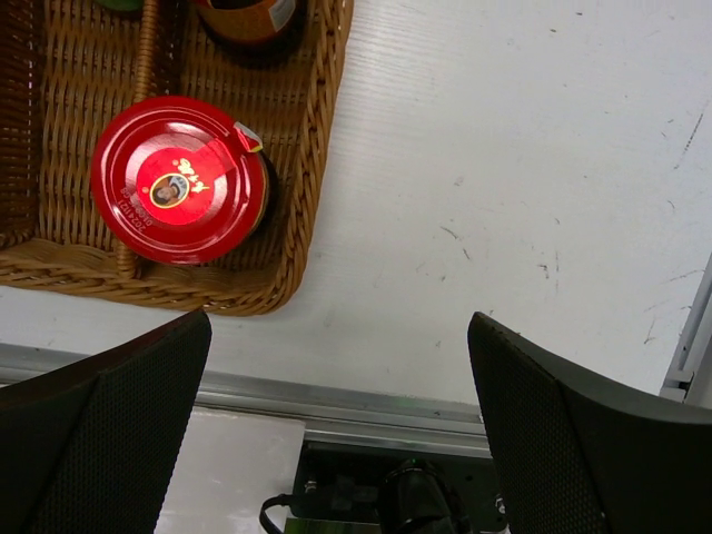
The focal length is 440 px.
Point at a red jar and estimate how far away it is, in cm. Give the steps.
Position in the image: (181, 172)
Edge pixels: (104, 131), (253, 231)
Apparent size = √((253 - 104)² + (231 - 131)²) = 179 px
Real size ≈ 6.7 cm
Distance from the camera = focal length · real size / apparent size = 440 · 6.7 / 179 = 16.5 cm
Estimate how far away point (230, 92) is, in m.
0.291
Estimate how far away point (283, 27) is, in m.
0.241
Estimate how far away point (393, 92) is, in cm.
30.8
